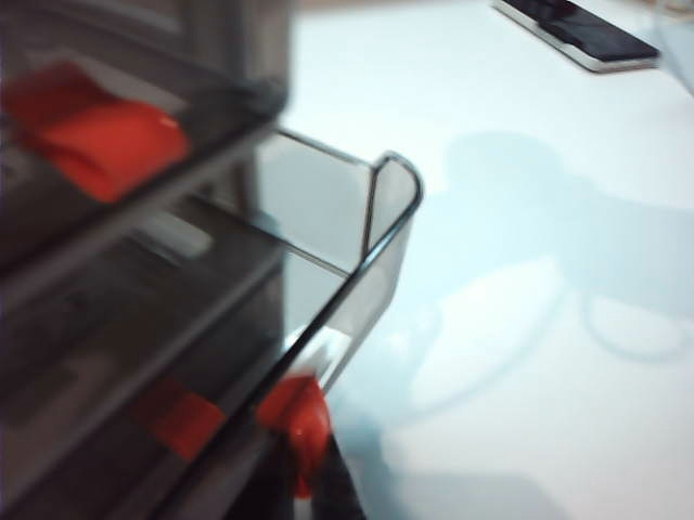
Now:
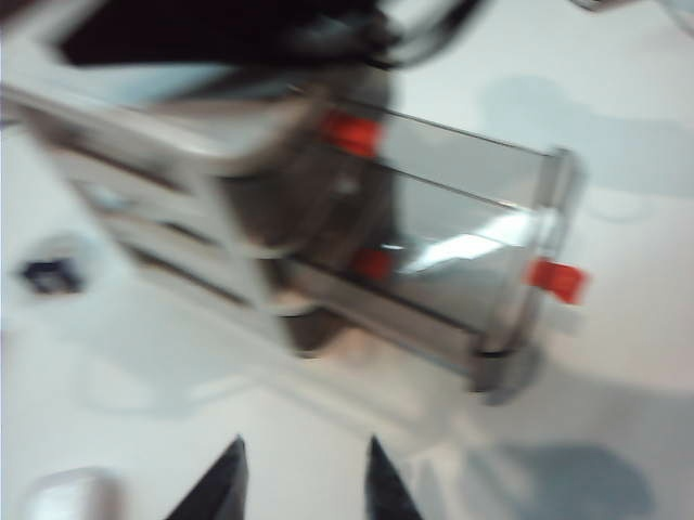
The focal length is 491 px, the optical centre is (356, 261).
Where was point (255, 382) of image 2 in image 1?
out of view
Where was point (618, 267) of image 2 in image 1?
[610, 413]
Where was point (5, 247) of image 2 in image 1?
out of view
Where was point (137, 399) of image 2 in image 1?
out of view
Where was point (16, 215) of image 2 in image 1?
out of view
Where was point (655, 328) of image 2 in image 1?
out of view
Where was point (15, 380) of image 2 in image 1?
out of view
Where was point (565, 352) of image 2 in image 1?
out of view
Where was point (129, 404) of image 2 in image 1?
out of view
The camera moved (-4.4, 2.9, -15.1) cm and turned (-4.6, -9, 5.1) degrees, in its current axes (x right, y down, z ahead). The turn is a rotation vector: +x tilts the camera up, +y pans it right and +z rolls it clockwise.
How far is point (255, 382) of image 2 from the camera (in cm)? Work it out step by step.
Match in image 1: out of view, so can't triangulate
Depth ≈ 29.7 cm
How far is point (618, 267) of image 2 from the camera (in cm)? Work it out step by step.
Match in image 1: (610, 413)
Lens distortion: small
With the camera's turn undone = (610, 413) rotated by (4.6, 9, -5.1) degrees = (723, 356)
Shift in x = 723 − 618 = 105 px
Pixels from centre = 723 − 356 = 367 px
Depth = (focal length × move right − pixels from centre × move ahead) ÷ shift = (491 × (-4.4) − 367 × (-15.1)) ÷ 105 = (-2160.4 − (-5541.7)) ÷ 105 = 3381.3 ÷ 105 = 32.2 cm
